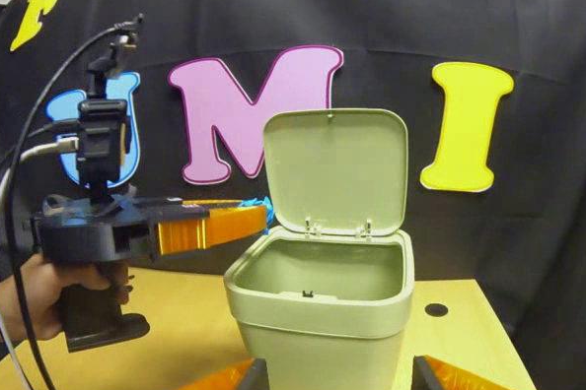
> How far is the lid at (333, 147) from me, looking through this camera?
397 millimetres
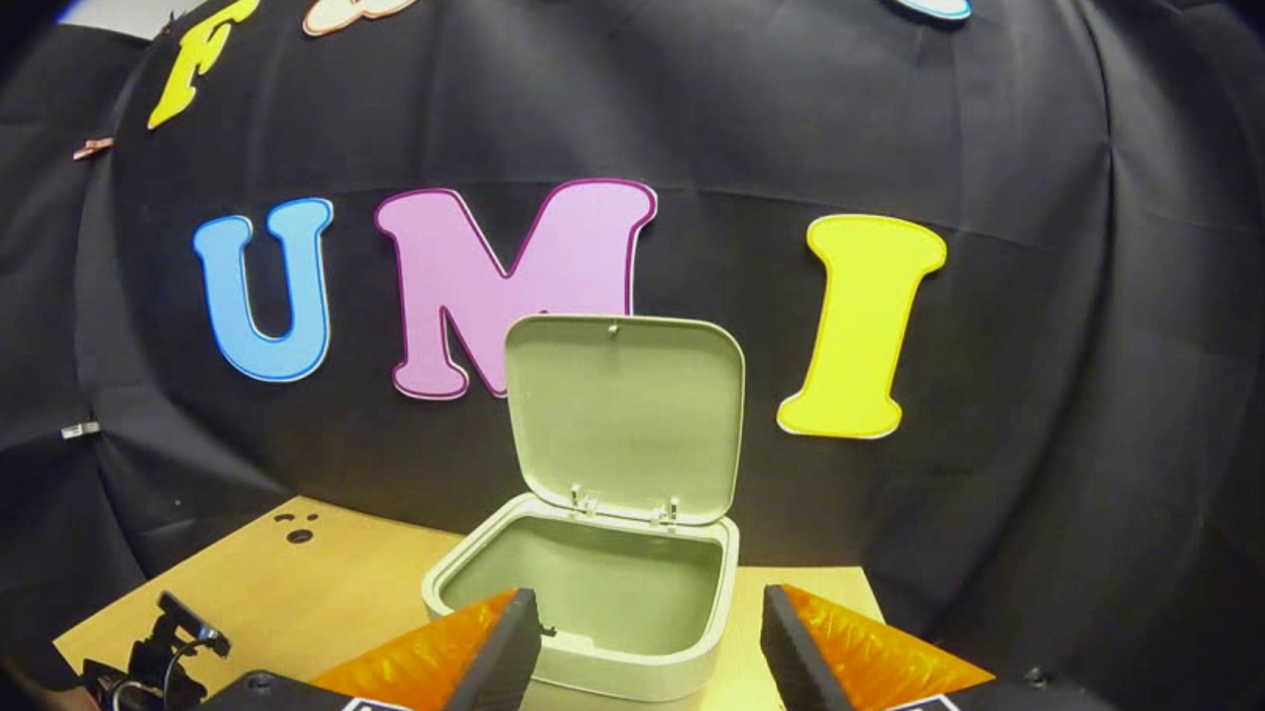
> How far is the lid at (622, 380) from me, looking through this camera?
375 millimetres
